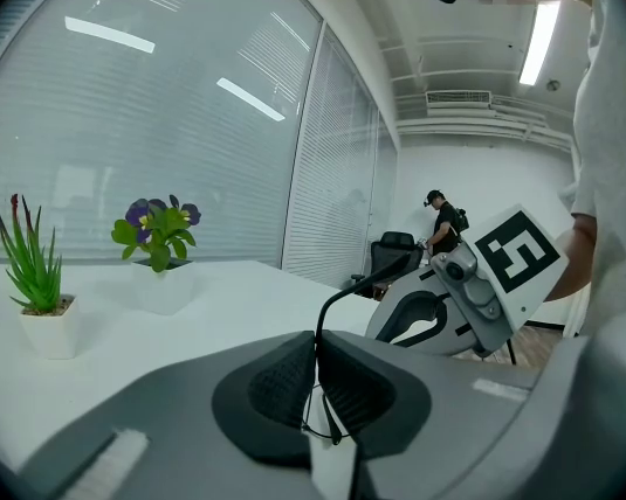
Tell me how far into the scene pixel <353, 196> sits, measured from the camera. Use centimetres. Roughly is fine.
Close to 130 cm.
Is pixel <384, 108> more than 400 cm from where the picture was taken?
no
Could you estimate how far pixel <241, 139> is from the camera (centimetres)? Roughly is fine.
Around 52 cm.
